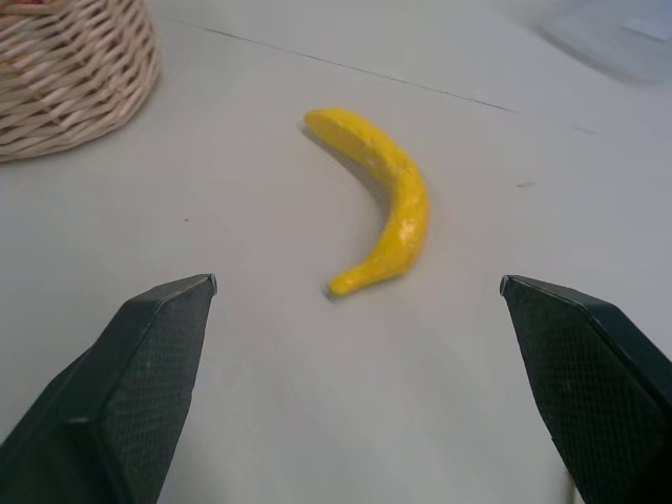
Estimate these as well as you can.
Which is nearer to us in this shot, the point at <281, 113> or the point at <348, 194>? -> The point at <348, 194>
Any idea how far the point at <281, 113> is from the point at <458, 97>? Measure in inches. -> 5.5 inches
What is the Euclidean distance between the point at <531, 181> and the point at <348, 194>? Measure in inches. -> 4.9 inches
